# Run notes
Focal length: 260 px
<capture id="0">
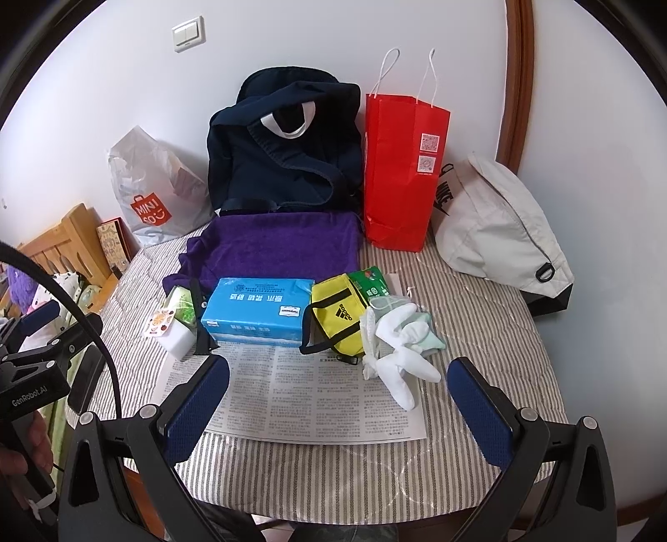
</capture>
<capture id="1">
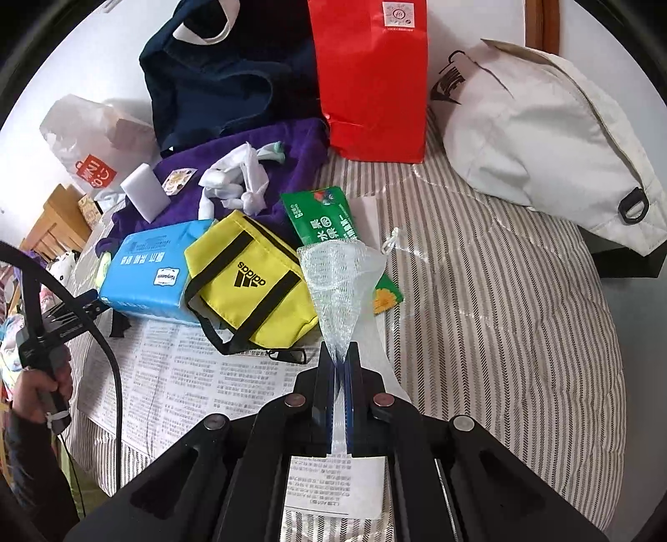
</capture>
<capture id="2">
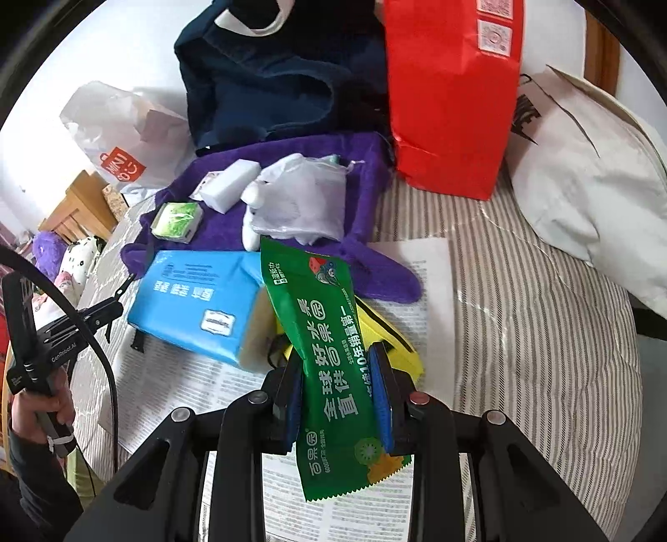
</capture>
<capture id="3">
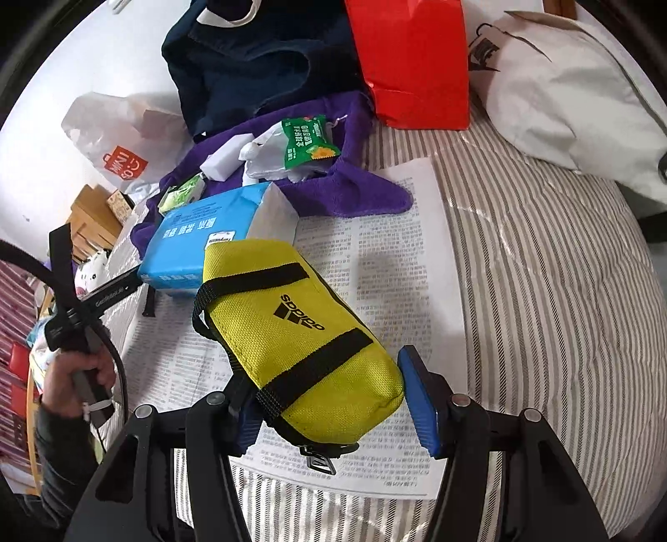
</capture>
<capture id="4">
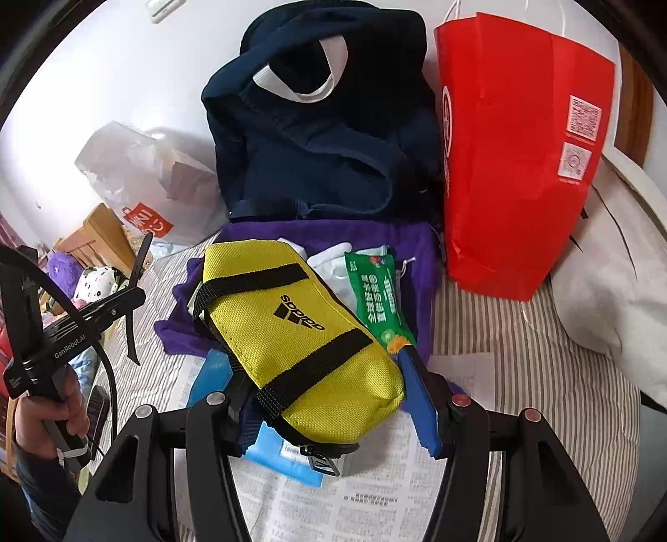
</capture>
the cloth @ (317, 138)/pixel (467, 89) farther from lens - The cloth @ (317, 138)
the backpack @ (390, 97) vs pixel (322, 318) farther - The backpack @ (390, 97)
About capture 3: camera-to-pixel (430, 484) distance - 10.7 centimetres
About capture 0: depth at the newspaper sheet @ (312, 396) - 29.8 centimetres
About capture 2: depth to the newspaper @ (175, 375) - 20.9 centimetres
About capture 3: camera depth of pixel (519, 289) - 14.8 centimetres
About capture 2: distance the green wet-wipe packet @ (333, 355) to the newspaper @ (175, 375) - 20.5 centimetres
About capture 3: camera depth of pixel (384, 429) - 13.3 centimetres
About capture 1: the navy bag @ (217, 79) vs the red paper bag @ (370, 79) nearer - The red paper bag
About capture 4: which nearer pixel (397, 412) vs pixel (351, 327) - Pixel (351, 327)
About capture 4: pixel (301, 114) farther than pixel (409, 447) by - 6.8 centimetres
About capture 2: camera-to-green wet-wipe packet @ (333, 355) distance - 10.2 centimetres
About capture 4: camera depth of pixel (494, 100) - 11.2 centimetres
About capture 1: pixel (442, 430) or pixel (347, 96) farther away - Pixel (347, 96)
